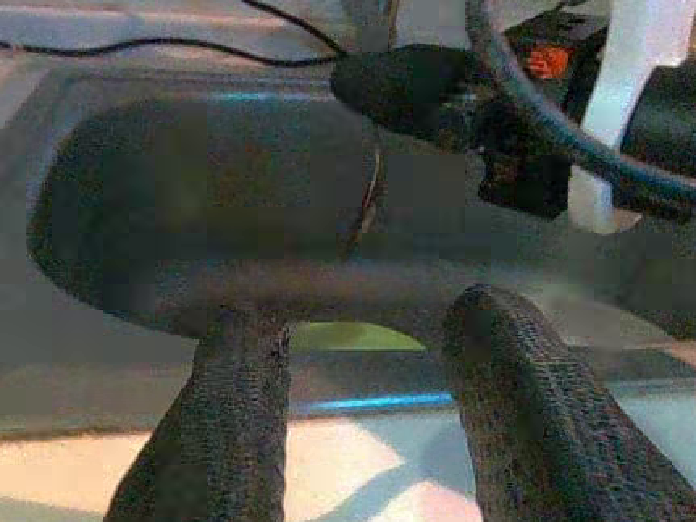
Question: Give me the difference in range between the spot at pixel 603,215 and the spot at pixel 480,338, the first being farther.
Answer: 107mm.

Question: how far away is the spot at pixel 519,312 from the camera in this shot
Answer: 91mm.

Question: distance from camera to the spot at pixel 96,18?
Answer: 518mm.

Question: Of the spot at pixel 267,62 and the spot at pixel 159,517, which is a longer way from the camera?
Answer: The spot at pixel 267,62.

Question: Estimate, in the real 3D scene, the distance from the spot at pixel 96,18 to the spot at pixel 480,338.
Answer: 524mm.

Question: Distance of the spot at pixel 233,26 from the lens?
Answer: 543mm.

